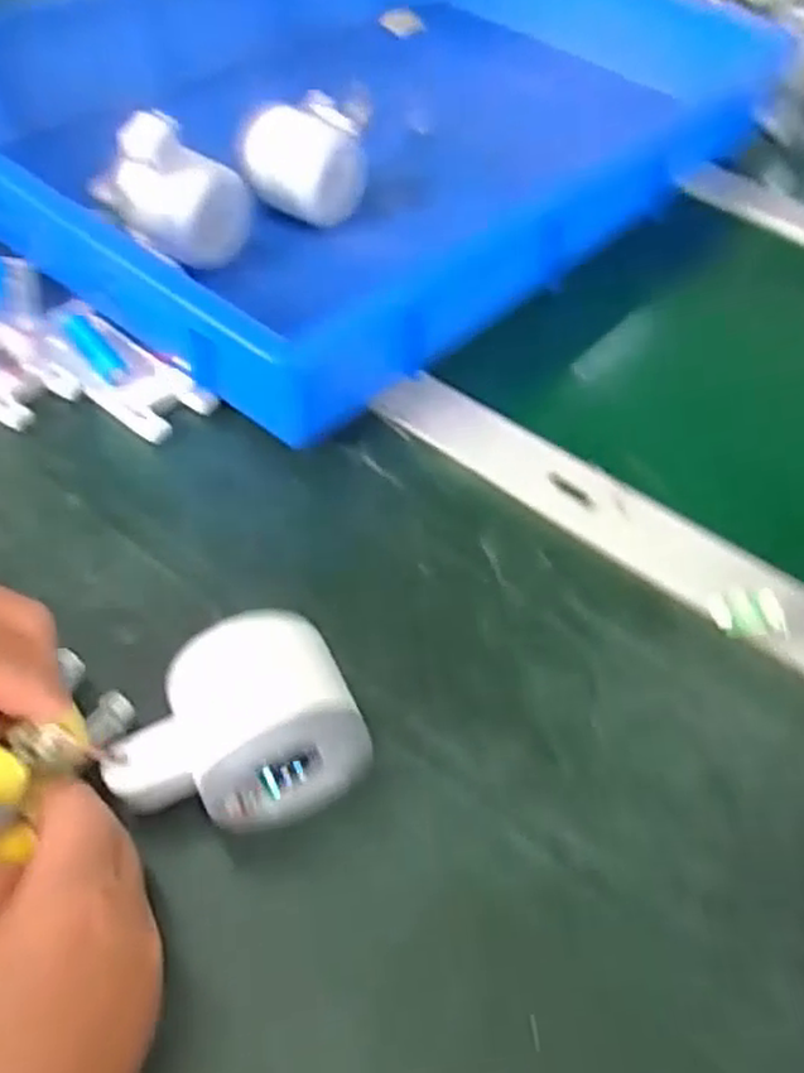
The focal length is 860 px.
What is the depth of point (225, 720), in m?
0.275
